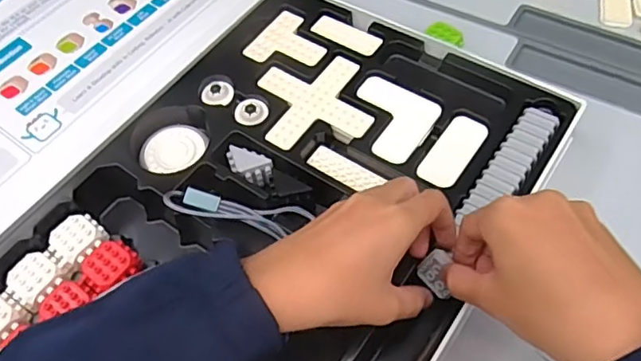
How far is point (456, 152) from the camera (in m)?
0.413
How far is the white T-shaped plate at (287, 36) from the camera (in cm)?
49.5
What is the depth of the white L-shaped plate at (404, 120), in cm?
43.9
